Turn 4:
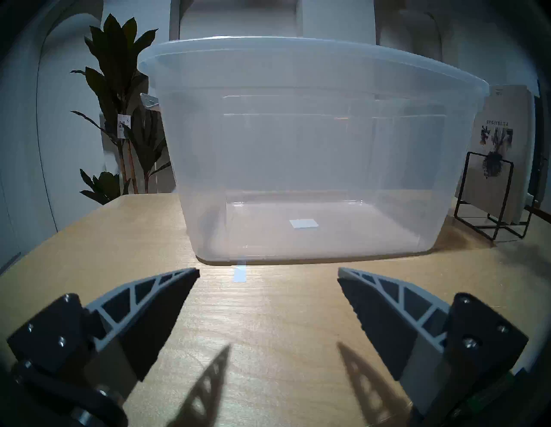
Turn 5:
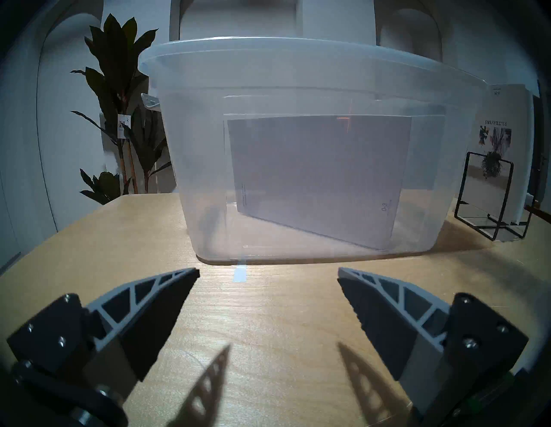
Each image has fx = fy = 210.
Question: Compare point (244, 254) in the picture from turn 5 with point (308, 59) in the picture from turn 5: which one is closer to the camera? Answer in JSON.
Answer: {"value": "point (308, 59) in the picture from turn 5"}

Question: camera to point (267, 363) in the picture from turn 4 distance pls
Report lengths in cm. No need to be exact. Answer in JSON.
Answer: {"value_cm": 14}

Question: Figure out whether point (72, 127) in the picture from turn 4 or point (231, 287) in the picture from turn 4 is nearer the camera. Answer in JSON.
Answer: {"value": "point (231, 287) in the picture from turn 4"}

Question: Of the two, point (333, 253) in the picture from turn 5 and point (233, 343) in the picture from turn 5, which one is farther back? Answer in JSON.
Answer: {"value": "point (333, 253) in the picture from turn 5"}

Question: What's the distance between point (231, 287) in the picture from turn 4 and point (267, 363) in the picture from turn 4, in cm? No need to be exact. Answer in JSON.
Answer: {"value_cm": 9}

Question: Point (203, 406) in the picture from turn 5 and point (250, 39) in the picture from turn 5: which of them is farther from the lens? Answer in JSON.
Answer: {"value": "point (250, 39) in the picture from turn 5"}

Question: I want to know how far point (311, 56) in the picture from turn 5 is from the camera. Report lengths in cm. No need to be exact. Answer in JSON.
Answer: {"value_cm": 16}

